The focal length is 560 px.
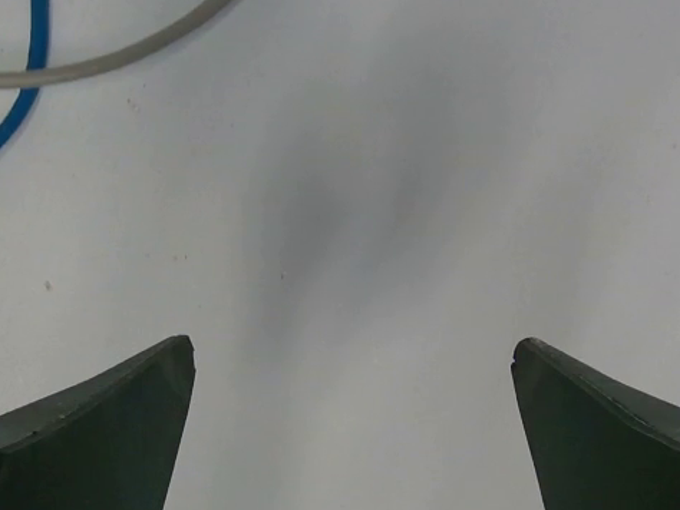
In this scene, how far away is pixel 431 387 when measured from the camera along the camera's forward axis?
25.8cm

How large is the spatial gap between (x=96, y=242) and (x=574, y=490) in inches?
8.52

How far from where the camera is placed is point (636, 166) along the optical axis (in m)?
0.247

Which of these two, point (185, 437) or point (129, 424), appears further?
point (185, 437)

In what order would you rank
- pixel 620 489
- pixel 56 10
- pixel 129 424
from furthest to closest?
pixel 56 10, pixel 129 424, pixel 620 489

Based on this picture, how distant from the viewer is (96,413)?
96 millimetres

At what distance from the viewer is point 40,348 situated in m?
0.254

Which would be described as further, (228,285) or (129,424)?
(228,285)

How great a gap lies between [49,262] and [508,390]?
0.710 feet

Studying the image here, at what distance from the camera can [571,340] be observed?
256 millimetres

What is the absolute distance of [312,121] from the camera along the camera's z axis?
9.62 inches

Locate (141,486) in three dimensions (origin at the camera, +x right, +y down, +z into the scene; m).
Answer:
(-0.041, 0.048, 0.114)

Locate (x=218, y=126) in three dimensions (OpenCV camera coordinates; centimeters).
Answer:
(-5.2, -5.5, 24.4)

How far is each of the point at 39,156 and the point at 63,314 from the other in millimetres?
69

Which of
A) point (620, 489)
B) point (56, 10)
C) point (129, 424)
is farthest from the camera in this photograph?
point (56, 10)

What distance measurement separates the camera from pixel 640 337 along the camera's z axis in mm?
256

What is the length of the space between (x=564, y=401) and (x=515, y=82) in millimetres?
172

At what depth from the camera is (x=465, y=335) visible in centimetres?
25.6

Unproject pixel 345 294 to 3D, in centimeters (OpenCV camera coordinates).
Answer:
(0.2, 1.8, 25.3)

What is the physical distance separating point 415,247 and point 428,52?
0.273 ft

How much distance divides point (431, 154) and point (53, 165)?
16.3 centimetres

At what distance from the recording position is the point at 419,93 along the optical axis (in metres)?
0.243
